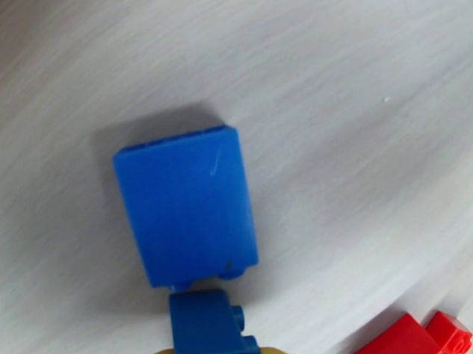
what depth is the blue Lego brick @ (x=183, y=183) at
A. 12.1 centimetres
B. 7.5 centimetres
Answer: B. 7.5 centimetres
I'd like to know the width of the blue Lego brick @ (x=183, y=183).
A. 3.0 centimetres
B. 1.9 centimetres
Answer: A. 3.0 centimetres
